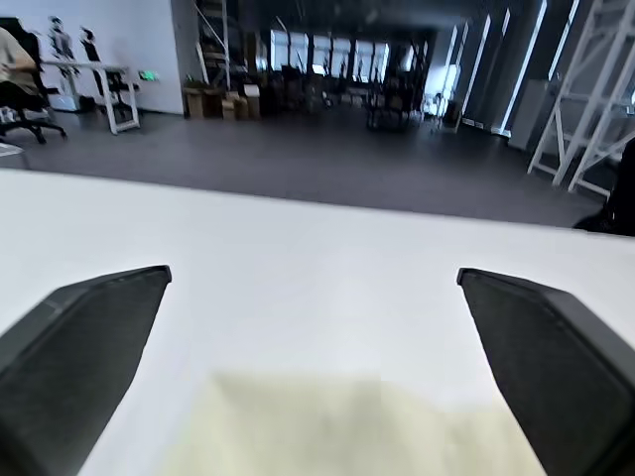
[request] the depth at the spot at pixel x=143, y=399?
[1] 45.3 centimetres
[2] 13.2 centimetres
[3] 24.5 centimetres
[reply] [2] 13.2 centimetres
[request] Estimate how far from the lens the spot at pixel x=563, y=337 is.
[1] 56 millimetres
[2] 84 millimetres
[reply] [1] 56 millimetres
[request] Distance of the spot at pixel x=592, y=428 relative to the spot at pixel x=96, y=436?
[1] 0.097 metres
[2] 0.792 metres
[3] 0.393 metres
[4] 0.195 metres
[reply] [1] 0.097 metres
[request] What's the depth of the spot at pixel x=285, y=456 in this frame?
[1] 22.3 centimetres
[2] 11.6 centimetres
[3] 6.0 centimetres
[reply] [2] 11.6 centimetres
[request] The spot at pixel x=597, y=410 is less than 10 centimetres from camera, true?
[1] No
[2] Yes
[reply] [2] Yes
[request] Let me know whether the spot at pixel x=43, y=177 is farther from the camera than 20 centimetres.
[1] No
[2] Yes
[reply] [2] Yes
